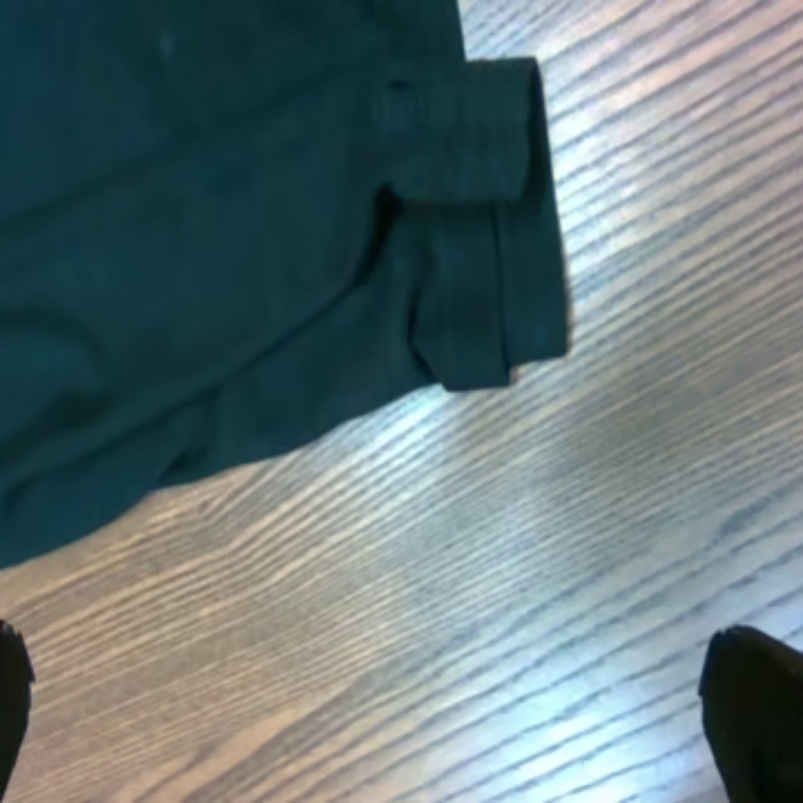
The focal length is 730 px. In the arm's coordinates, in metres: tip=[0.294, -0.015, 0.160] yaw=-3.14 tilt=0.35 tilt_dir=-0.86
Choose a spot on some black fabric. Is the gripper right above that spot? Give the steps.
Black fabric: at (81, 242)
Going straight down, the gripper lands at: (477, 419)
Error right in the image: about -0.160 m
Error up in the image: about 0.063 m
Image right, in the arm's axes = (cos(yaw), sin(yaw)) = (cos(-3.14), sin(-3.14)) = (-1.000, -0.002)
Image up, in the arm's axes = (-sin(yaw), cos(yaw)) = (0.002, -1.000)
Move = error right * image right + error up * image up = -0.160 * (-1.000, -0.002) + 0.063 * (0.002, -1.000) = (0.160, -0.063) m
Goal = tip + move = (0.294, -0.015) + (0.160, -0.063) = (0.454, -0.078) m
Length of the move = sqrt(0.160^2 + (-0.063)^2) = 0.172 m
Lined up (within 0.02 m)? 0.172 >= 0.02, so no
